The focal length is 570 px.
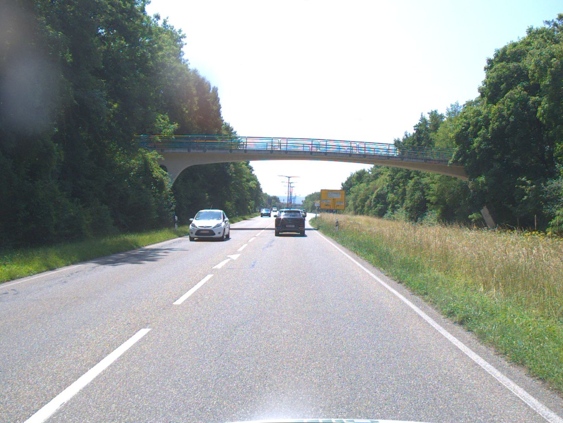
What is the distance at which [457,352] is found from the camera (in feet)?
20.7

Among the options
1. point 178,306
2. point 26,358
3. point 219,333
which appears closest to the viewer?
point 26,358

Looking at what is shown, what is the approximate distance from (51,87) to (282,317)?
16.6 meters

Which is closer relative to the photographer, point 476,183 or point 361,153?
point 476,183

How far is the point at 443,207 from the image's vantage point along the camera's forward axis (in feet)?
206

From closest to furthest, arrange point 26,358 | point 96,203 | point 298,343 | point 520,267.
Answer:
1. point 26,358
2. point 298,343
3. point 520,267
4. point 96,203

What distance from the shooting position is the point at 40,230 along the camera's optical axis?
2132 cm

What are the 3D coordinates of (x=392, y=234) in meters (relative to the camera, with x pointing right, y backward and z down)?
(4.18, -21.32, 0.82)

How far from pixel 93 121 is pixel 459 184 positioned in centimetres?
3554

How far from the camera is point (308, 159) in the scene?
161 feet

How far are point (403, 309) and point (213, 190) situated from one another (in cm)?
6607

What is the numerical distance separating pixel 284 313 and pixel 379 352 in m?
2.68

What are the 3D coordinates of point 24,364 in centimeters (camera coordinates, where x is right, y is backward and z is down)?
(-261, -588, 148)

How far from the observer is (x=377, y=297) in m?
9.92

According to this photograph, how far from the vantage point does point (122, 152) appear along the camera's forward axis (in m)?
40.6

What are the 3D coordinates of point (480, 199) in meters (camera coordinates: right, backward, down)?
(15.71, -44.28, -0.88)

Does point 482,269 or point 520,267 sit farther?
point 482,269

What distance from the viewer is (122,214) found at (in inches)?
1350

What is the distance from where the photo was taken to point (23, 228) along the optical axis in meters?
21.5

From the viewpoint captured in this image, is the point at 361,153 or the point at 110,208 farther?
the point at 361,153

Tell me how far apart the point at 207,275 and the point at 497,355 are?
8303mm

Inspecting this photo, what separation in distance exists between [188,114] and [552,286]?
45971 mm

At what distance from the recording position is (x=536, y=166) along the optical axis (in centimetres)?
3857
